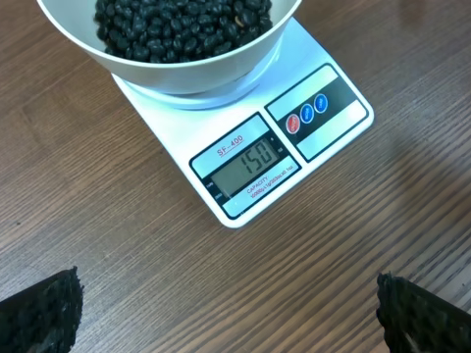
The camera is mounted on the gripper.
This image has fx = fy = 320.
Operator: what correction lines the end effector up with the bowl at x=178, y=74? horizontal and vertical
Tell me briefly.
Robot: Correction is 3.2 cm left and 4.7 cm up.
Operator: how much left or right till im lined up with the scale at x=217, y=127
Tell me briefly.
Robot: 1.5 cm left, approximately.
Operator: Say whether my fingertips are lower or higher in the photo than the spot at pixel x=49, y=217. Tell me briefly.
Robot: The fingertips are lower in the photo.
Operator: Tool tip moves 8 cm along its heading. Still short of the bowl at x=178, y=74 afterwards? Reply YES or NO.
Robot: YES.
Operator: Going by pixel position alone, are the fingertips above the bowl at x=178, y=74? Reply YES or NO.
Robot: NO.
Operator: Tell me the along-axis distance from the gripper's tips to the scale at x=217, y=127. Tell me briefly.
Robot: 16.4 cm or so.
